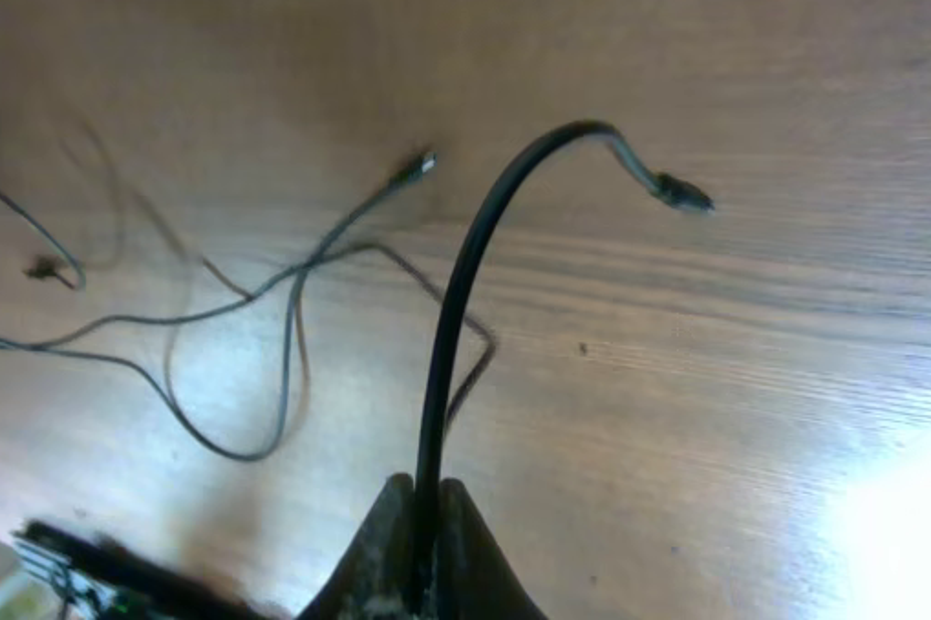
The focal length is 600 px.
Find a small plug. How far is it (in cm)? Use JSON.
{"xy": [679, 192], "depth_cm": 23.7}
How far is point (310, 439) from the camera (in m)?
0.391
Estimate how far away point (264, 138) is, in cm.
32.0
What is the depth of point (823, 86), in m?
0.205
